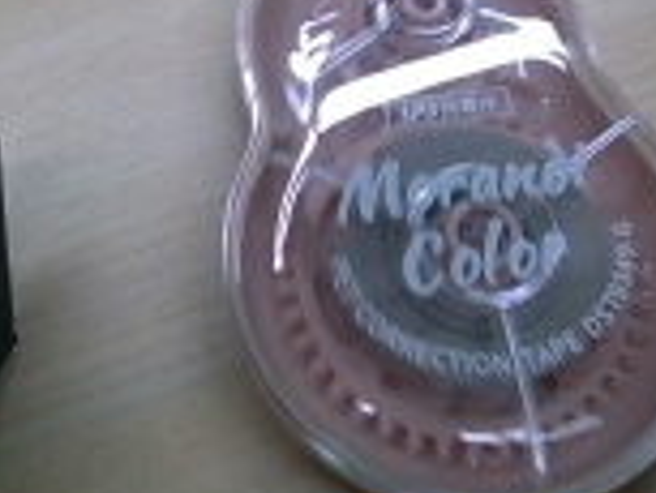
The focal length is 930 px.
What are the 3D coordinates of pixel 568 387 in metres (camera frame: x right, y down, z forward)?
(0.025, 0.014, 0.099)

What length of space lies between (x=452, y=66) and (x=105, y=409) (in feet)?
0.173

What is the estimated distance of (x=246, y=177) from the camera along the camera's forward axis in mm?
105

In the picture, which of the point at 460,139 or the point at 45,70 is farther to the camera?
the point at 45,70

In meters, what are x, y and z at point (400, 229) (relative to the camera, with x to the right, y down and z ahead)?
(0.008, -0.002, 0.101)

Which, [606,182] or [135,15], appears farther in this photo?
[135,15]

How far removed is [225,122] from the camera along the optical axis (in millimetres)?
116

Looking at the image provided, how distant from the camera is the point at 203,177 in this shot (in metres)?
0.113

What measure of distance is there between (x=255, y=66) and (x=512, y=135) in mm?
29

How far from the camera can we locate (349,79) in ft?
0.321

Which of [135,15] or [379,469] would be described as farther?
[135,15]

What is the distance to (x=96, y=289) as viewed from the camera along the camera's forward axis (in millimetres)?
108

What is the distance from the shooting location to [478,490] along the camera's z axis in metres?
0.097

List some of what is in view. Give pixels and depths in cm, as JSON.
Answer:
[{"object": "pink correction tape dispenser", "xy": [456, 255], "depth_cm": 10.0}]

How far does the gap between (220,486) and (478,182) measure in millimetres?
42

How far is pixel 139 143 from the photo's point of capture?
0.376ft

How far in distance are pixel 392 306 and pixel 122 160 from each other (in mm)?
39

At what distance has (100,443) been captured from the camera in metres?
0.103
